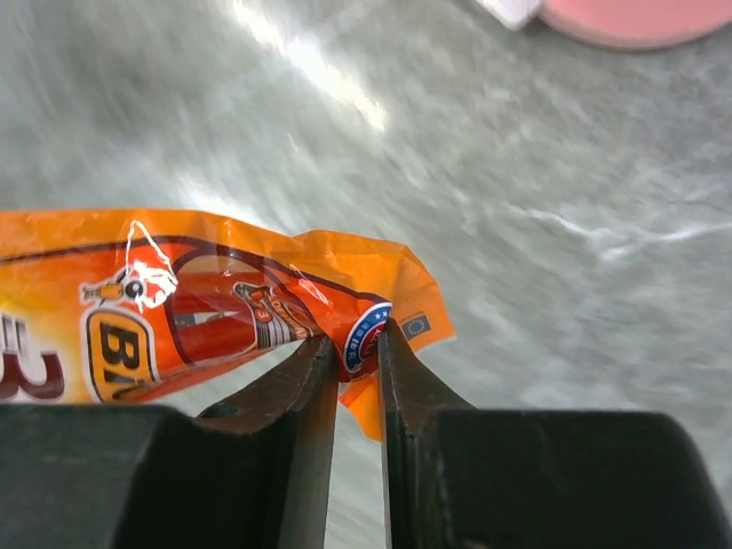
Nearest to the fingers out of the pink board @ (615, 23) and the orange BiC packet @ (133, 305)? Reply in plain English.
The orange BiC packet is the closer one.

